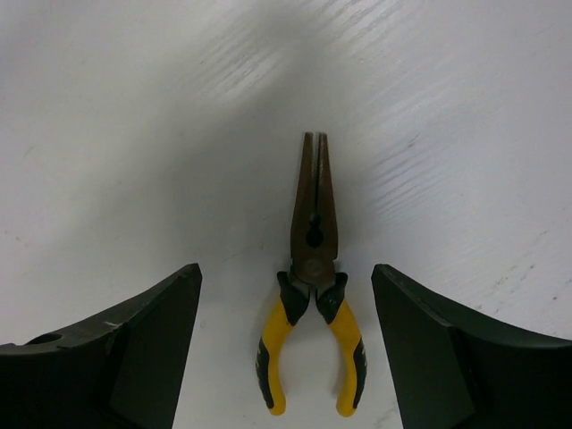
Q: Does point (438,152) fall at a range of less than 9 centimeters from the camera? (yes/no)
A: no
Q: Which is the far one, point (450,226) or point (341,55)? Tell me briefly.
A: It's point (450,226).
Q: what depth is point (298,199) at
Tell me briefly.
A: Somewhere near 15.3 centimeters.
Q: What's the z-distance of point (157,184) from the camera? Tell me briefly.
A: Point (157,184) sits about 15.8 centimeters away.
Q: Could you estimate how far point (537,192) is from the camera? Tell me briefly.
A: The camera is 15.8 centimeters from point (537,192).
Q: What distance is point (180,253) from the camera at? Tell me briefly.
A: It's roughly 17.3 centimeters from the lens.
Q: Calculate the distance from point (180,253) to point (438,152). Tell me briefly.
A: I get 12.8 centimeters.
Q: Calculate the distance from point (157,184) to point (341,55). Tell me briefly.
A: Somewhere around 9.5 centimeters.
